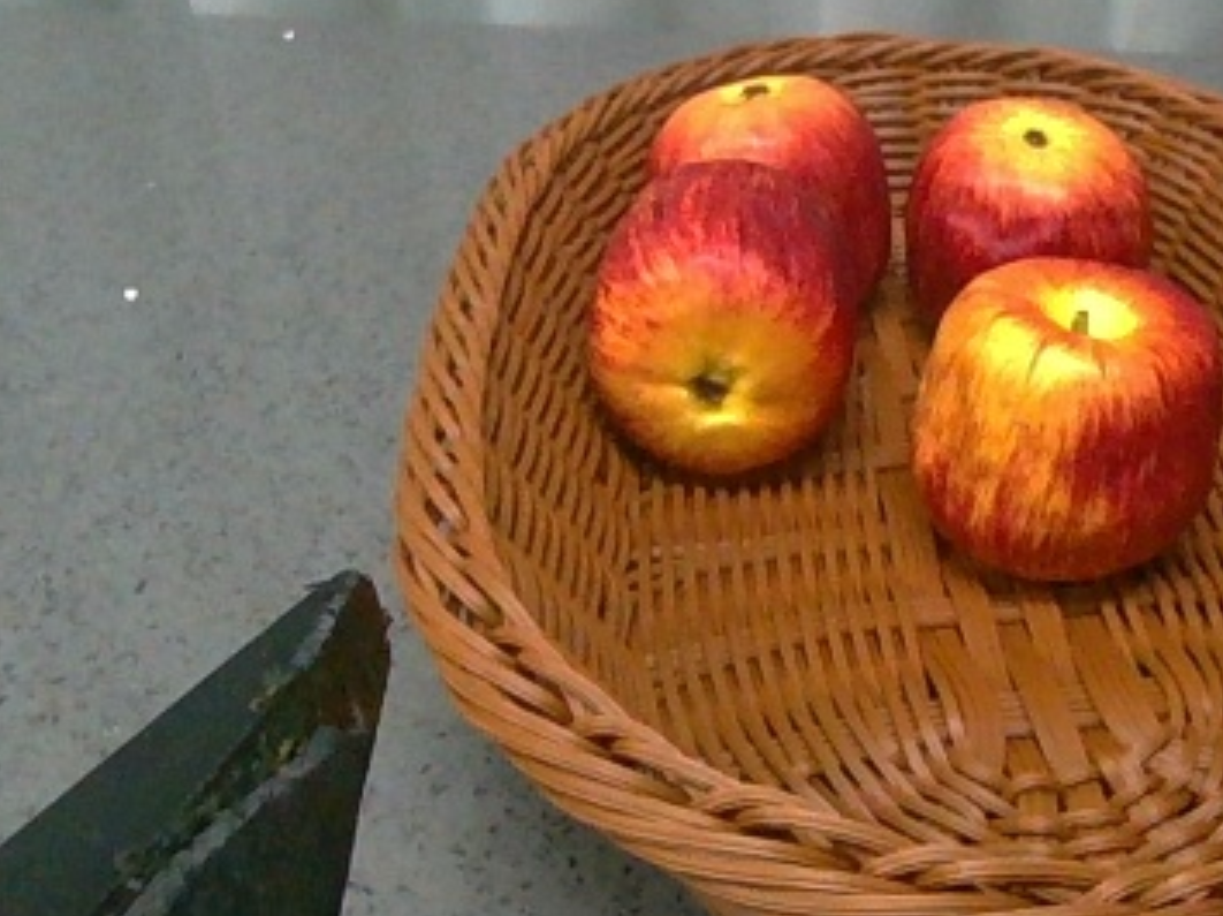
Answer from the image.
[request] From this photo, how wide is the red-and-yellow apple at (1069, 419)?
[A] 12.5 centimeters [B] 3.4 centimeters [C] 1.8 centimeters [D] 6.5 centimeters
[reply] D
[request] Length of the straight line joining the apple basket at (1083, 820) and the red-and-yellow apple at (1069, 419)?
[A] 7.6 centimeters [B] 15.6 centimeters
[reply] A
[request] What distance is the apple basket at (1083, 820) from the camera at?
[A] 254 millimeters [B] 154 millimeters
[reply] A
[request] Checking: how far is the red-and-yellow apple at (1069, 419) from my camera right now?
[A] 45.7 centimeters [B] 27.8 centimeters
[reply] B
